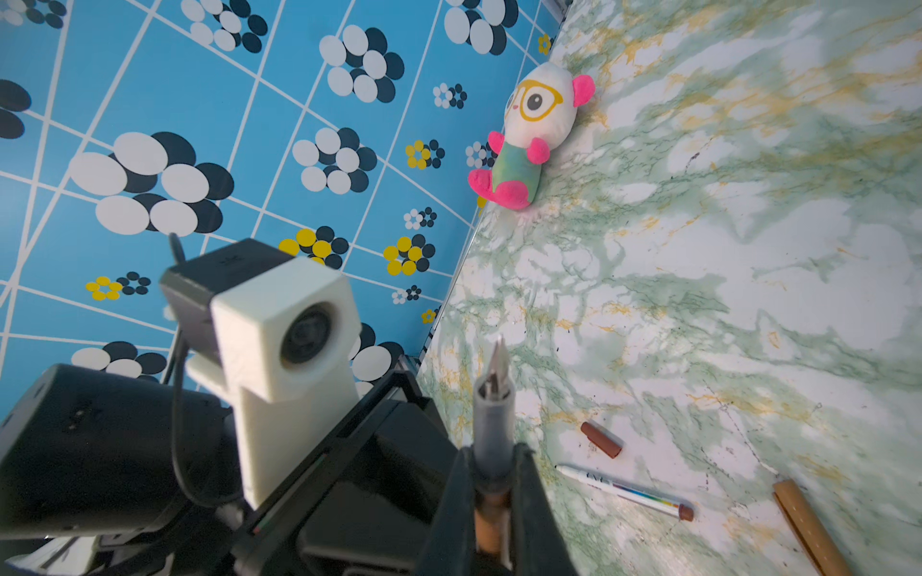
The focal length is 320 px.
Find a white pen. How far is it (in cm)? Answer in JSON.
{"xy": [593, 478], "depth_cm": 30.8}
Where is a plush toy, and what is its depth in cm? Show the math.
Position in the image: (549, 94)
Edge pixels: (504, 118), (555, 148)
Size in the image = √((555 − 504)² + (148 − 118)²) = 59 px
Physical size ≈ 8.3 cm
Distance from the camera = focal length × physical size / size in the image = 320 × 8.3 / 59 = 45.0 cm
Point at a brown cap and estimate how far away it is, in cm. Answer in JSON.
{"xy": [593, 433], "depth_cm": 32.0}
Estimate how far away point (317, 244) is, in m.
0.53
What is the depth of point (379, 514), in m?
0.11
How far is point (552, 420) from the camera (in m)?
0.37
